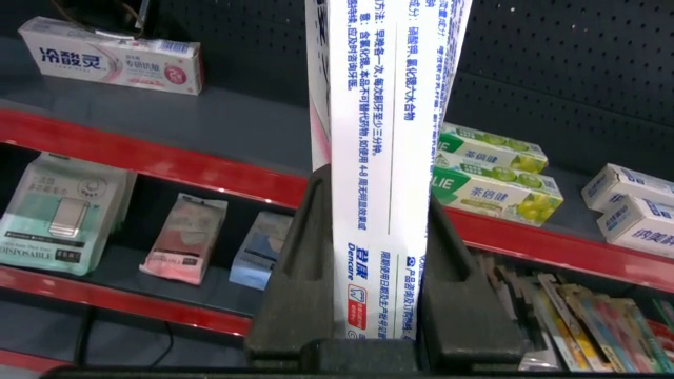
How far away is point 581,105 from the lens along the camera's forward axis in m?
0.62

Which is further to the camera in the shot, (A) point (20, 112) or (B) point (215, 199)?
(B) point (215, 199)

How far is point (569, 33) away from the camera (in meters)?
0.56

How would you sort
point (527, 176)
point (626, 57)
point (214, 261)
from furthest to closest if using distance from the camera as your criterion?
point (214, 261) → point (626, 57) → point (527, 176)

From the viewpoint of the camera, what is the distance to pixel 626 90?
0.60 meters

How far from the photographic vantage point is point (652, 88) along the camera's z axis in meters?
0.59

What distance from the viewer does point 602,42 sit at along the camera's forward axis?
55.6 centimetres

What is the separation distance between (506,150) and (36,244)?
843 millimetres

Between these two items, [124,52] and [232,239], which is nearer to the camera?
[124,52]

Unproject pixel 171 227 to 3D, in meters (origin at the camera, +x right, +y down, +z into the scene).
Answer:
(-0.350, 0.085, 0.758)

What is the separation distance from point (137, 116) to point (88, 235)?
40.0 cm

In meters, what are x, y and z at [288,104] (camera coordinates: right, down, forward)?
(-0.065, -0.123, 0.509)

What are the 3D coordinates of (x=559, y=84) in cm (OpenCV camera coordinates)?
(39.9, -18.3, 60.3)

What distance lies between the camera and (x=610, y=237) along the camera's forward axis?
16.44 inches

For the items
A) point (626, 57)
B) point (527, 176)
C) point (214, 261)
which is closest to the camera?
point (527, 176)

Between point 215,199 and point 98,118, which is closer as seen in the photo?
point 98,118

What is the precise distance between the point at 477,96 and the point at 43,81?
66.3cm

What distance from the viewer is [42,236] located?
0.68 meters

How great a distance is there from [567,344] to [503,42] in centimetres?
63.9

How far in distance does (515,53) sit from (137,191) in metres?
0.85

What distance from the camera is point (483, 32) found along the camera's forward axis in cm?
57.2

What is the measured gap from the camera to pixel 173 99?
18.20 inches
